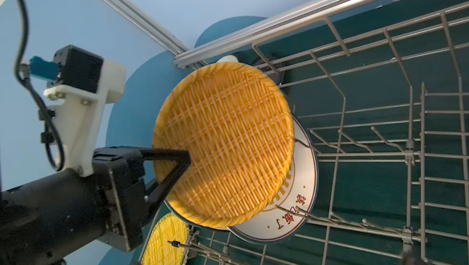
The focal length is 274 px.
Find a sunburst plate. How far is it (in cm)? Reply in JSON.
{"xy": [294, 215], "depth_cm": 40.8}
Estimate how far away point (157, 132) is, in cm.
27.5
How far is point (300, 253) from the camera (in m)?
0.438
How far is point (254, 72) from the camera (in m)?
0.325
